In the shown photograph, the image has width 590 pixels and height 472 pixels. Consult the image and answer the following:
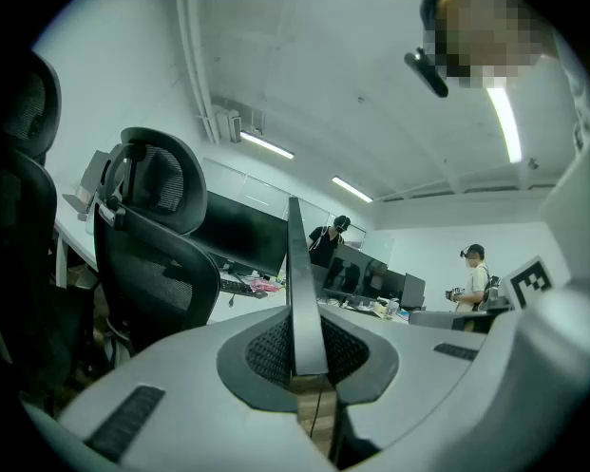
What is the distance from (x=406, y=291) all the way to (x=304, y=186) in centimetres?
313.7

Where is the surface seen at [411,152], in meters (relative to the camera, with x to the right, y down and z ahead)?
(2.265, -1.644, 2.058)

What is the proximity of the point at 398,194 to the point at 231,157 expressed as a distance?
4.44m

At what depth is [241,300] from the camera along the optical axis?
1.939 ft

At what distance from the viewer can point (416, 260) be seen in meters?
2.63

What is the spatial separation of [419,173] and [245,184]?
13.249ft

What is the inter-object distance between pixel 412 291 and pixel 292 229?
1.88 metres

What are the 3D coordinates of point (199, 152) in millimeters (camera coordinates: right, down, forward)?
(-2364, -2066, 2885)

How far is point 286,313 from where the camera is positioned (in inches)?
3.46

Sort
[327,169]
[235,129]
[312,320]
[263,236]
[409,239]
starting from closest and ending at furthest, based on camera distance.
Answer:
[312,320] → [263,236] → [235,129] → [409,239] → [327,169]

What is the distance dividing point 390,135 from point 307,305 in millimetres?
3185

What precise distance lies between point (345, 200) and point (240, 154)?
3.05 m

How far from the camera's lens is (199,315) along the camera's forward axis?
0.20 metres

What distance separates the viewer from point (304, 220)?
141.02 inches

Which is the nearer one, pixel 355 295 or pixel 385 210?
pixel 355 295

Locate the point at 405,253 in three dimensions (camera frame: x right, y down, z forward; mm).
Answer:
(2693, 422, 2950)

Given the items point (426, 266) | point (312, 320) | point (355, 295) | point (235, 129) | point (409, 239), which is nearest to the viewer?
point (312, 320)

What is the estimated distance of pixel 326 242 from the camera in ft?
5.43

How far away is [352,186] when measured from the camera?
2.95 metres

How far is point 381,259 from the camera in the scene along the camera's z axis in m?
3.46

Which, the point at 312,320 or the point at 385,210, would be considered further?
the point at 385,210

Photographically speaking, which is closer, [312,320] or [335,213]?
[312,320]

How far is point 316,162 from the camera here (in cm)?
360.9
